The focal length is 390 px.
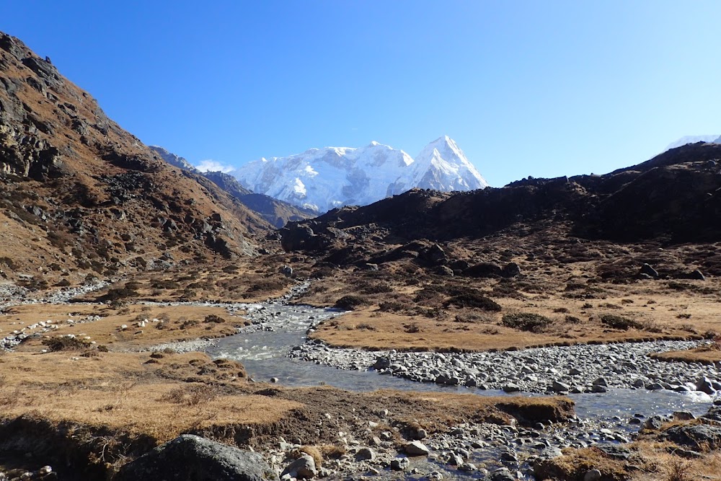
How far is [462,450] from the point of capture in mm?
11984

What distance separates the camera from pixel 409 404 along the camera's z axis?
51.8ft

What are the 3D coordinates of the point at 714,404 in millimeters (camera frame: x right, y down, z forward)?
(14914, 6902, 16656)

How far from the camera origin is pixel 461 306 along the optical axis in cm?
4634

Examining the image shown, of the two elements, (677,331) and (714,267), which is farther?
(714,267)

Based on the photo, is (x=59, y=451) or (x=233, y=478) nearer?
(x=233, y=478)

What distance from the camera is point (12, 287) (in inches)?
2143

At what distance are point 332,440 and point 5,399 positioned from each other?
36.0ft

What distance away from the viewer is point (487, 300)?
153 feet

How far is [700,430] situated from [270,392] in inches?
575

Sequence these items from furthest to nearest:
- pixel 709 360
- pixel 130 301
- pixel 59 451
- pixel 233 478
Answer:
pixel 130 301 → pixel 709 360 → pixel 59 451 → pixel 233 478

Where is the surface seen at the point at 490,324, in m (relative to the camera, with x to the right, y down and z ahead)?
(12.40, 7.97, 37.62)

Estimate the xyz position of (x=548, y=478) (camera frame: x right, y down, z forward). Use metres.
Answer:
(4.79, 6.07, 10.08)

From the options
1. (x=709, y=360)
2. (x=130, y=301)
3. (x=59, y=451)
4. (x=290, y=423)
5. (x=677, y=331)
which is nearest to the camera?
(x=59, y=451)

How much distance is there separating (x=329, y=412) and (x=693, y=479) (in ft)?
33.6

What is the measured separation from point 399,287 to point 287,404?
5268 centimetres

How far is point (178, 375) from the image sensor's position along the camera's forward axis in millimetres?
19781

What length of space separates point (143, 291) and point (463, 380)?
5708 cm

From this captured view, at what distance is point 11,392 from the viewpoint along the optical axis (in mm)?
14047

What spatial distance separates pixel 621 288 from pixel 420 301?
1245 inches

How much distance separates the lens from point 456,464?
11117mm

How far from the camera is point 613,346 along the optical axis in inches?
1128

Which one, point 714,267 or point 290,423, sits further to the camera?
point 714,267
